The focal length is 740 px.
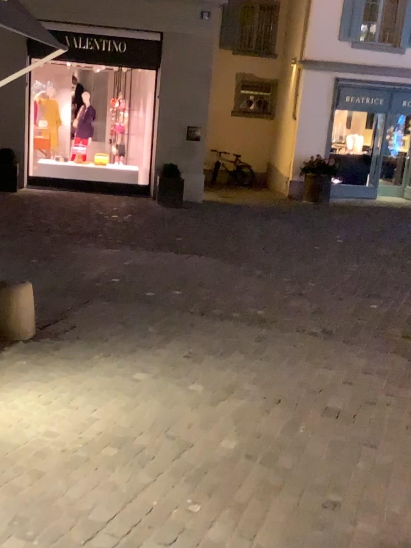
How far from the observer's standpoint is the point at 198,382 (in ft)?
16.4

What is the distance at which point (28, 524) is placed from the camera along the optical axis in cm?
310

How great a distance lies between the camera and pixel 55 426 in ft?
13.5

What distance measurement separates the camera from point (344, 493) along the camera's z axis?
146 inches

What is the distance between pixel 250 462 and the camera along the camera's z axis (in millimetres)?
3945

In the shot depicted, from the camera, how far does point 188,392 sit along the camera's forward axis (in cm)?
480

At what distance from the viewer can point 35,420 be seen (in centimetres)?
418

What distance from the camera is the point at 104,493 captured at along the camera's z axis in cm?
345
